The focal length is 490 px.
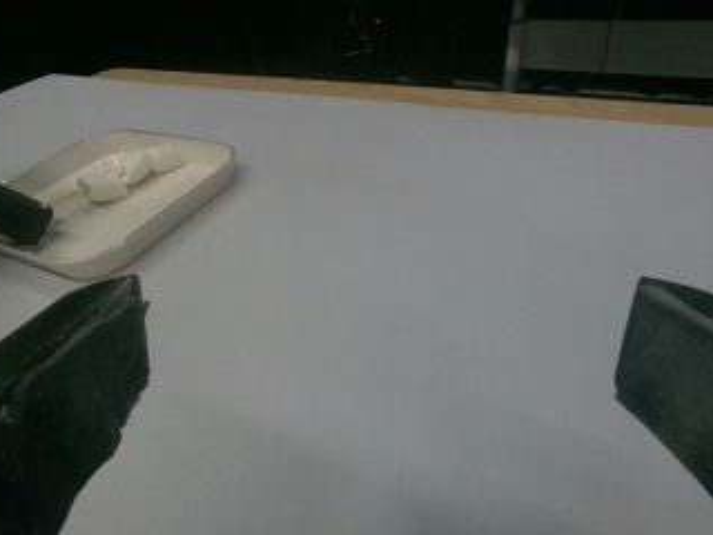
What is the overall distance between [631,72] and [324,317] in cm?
163.9

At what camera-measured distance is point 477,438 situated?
17.6 cm

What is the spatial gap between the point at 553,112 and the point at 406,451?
1.198 feet

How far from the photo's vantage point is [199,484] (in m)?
0.168

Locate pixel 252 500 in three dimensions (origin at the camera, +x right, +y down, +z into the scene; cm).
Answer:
(-3.5, 7.9, 16.3)

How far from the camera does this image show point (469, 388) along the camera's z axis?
0.633 ft

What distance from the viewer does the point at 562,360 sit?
201 millimetres

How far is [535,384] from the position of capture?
0.193 metres

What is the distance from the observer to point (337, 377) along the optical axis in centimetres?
20.1

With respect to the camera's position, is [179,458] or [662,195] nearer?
[179,458]

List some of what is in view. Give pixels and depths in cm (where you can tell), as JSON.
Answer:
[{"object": "marshmallows", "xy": [121, 172], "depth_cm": 34.9}, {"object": "tray", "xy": [183, 183]}]

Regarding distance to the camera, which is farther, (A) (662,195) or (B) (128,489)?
(A) (662,195)

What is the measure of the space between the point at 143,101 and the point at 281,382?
426mm

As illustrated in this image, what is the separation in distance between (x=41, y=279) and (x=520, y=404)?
26.0 cm

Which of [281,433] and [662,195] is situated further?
[662,195]

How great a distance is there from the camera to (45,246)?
292mm

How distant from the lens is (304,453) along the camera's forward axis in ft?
0.576

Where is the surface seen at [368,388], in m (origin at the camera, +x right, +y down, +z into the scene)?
(0.005, 0.049, 0.196)
